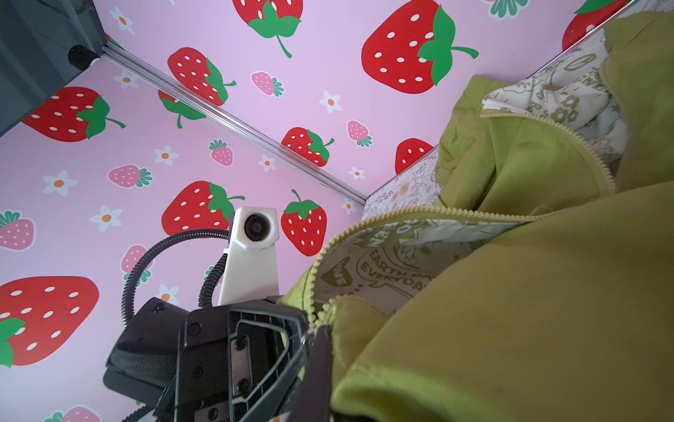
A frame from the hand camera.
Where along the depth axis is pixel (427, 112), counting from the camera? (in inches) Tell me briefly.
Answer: The depth of pixel (427, 112) is 22.6 in.
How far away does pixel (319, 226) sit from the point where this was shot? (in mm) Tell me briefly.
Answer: The range from the camera to pixel (319, 226) is 844 mm.
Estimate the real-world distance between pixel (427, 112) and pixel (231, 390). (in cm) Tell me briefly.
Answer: Pixel (427, 112) and pixel (231, 390) are 61.0 cm apart.
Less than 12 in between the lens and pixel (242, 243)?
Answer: Yes
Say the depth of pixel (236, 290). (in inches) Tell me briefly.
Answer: The estimated depth of pixel (236, 290) from the camera is 7.5 in.
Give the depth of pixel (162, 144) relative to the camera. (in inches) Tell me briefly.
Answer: From the viewpoint of this photo, pixel (162, 144) is 28.4 in away.
